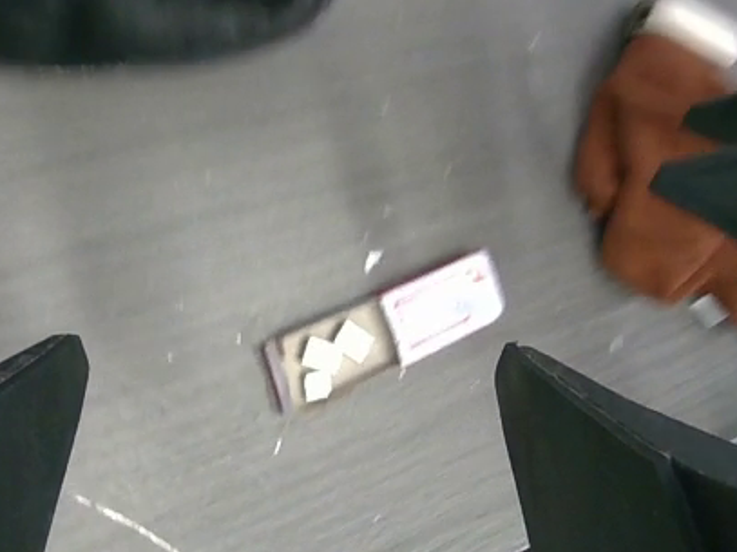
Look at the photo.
0.4 meters forward along the gripper axis — would that still leave it short of the rust-brown cloth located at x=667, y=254? Yes or no?
Answer:
no
How far do the fingertips need to slide left or right to match up with the rust-brown cloth in meters?
Answer:
For the rust-brown cloth: 0.219 meters to the right.
